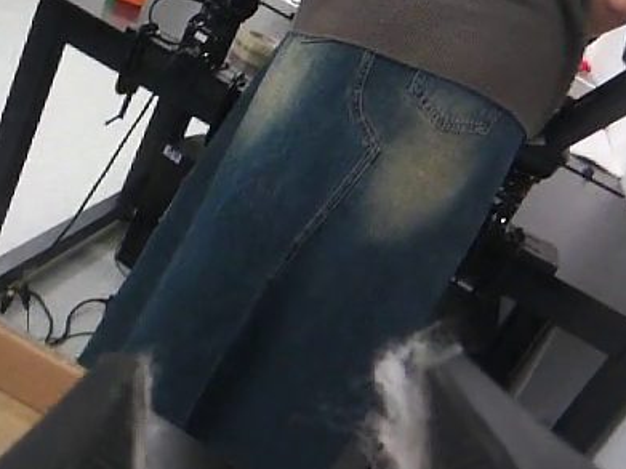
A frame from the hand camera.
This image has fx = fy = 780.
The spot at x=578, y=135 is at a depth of 1172 mm.
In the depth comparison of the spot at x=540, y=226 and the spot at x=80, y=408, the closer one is the spot at x=80, y=408.
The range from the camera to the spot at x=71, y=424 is 92 mm.
